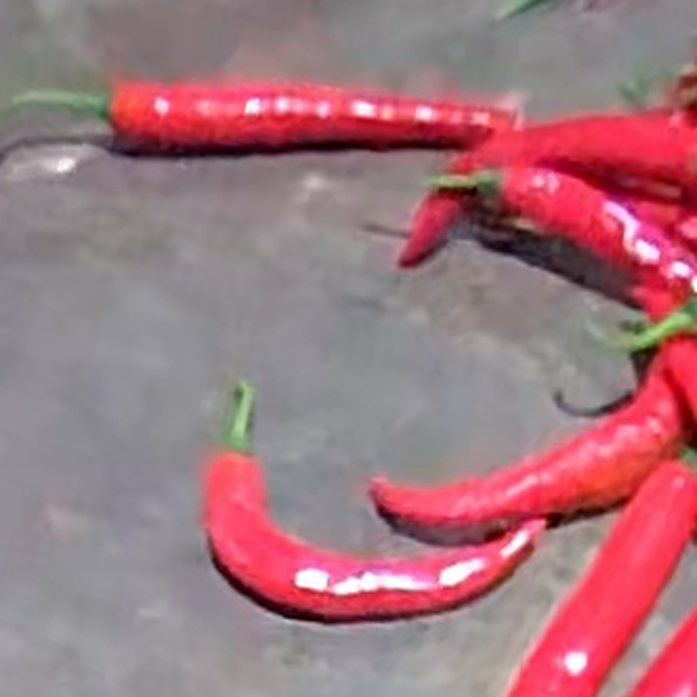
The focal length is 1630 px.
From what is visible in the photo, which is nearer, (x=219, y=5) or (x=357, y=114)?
(x=357, y=114)

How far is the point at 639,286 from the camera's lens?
1.599ft

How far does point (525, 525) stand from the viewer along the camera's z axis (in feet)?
1.438

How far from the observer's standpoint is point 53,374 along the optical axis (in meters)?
0.505

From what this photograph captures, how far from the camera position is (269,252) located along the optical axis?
534 millimetres

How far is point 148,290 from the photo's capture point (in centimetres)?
52.6

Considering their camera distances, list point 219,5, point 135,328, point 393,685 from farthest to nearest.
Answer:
point 219,5 > point 135,328 > point 393,685

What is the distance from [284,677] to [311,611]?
0.061 ft

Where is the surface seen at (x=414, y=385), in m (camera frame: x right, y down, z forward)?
(0.020, 0.011, 0.490)

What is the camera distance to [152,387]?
1.635ft

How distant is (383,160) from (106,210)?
0.313 feet

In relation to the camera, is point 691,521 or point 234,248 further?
point 234,248

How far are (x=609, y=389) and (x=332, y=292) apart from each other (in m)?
0.094

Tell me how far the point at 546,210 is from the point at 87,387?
0.152 meters

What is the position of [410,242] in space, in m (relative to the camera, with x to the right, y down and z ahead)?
(0.020, -0.034, 0.523)

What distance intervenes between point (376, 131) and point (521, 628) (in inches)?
7.72

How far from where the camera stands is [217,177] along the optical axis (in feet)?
1.826

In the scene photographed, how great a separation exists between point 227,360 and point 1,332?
0.075 meters

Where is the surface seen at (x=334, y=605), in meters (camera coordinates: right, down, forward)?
(-0.004, 0.069, 0.436)

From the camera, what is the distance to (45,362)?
508 mm

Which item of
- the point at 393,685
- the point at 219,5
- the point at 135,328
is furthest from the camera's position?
the point at 219,5

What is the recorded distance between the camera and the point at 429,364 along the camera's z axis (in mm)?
496
